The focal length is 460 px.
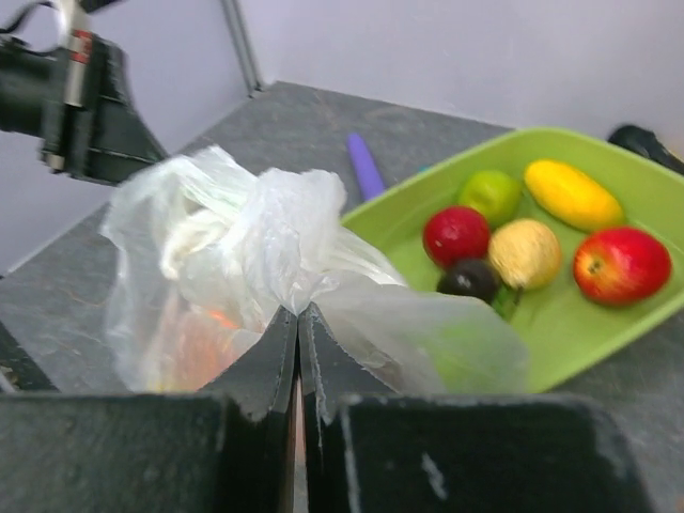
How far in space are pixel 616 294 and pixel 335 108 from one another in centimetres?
58.3

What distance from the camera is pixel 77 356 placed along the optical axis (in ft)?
1.795

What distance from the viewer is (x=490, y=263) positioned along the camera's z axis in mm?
506

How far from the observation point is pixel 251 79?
1022 millimetres

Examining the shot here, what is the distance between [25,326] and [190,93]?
22.00 inches

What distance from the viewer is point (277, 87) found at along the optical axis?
3.169 ft

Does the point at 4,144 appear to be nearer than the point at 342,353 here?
No

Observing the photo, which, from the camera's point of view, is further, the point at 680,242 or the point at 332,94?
the point at 332,94

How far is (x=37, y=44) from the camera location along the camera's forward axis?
0.675 m

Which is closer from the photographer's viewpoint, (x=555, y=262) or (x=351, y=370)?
(x=351, y=370)

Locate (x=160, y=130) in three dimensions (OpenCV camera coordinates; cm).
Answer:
(-36.8, -25.5, 90.7)

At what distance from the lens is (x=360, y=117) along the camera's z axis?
831 mm

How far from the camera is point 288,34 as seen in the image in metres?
0.903

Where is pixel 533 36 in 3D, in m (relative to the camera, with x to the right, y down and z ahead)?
(0.257, -0.297, 0.644)

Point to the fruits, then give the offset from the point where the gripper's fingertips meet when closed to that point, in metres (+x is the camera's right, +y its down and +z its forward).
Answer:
(623,264), offset (0.273, -0.010, 0.298)

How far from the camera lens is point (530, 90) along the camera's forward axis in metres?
0.693

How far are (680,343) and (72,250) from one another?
786 millimetres

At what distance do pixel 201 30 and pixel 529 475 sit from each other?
102.2cm
